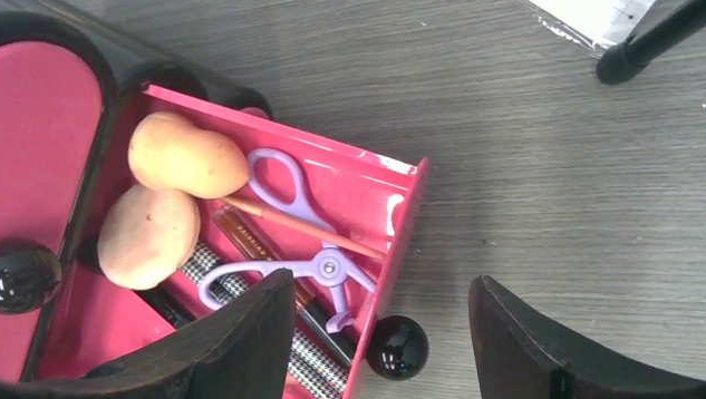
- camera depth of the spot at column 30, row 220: 21 cm
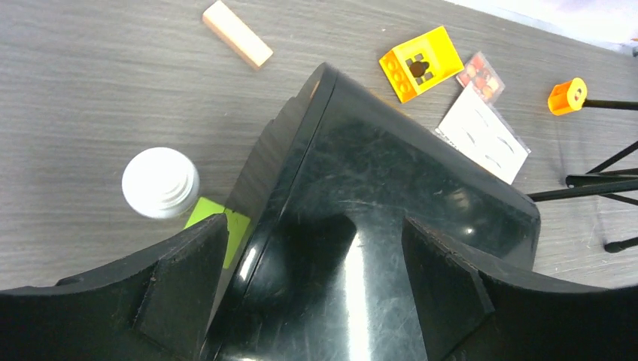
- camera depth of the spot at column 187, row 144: 32 cm
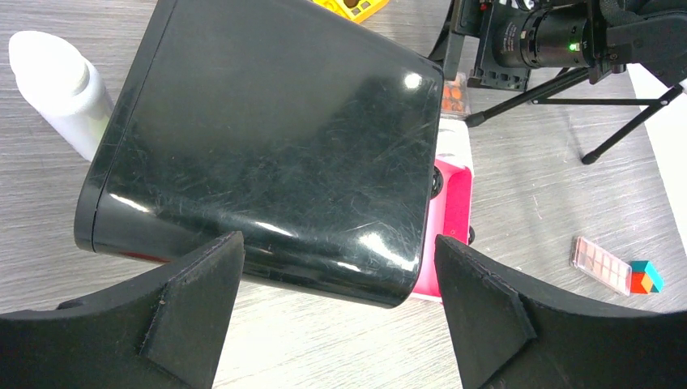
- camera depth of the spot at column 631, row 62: 28 cm
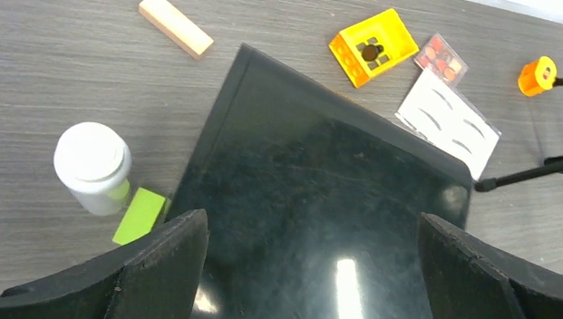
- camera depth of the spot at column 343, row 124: 25 cm
